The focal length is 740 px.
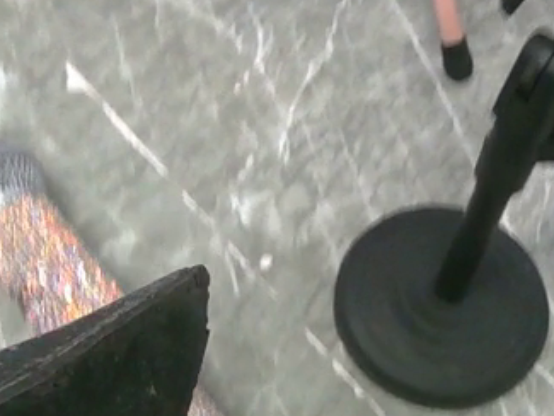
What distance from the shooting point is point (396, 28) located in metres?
0.50

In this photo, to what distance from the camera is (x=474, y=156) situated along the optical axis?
0.44 metres

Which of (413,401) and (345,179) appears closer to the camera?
(413,401)

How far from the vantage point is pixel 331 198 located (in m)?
0.42

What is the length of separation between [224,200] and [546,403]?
0.20 metres

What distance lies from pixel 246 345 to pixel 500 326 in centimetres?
12.8

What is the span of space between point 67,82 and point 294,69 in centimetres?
13.1

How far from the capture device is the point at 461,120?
458 millimetres

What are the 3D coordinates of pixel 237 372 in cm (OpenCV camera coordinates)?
(-1.7, 7.9, 36.9)

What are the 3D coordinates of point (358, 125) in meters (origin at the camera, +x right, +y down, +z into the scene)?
(0.051, -0.051, 0.453)

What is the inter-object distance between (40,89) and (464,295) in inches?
10.55

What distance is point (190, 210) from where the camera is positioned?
1.370 feet

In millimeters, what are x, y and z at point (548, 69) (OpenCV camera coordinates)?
(93, -48, 241)

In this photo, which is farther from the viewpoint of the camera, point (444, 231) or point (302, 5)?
point (302, 5)

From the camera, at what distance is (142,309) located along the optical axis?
12.7cm

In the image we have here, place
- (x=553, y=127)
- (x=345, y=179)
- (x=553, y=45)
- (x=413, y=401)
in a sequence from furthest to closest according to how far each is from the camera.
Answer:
(x=345, y=179) → (x=413, y=401) → (x=553, y=127) → (x=553, y=45)

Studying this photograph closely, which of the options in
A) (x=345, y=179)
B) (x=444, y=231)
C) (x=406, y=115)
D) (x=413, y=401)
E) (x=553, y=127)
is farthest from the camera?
(x=406, y=115)

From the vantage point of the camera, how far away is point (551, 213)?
0.42m

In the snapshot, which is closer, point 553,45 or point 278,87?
point 553,45

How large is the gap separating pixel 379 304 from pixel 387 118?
137mm

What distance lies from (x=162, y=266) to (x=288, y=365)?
3.29 inches

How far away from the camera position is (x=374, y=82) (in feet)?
1.55

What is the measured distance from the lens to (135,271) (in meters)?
0.40
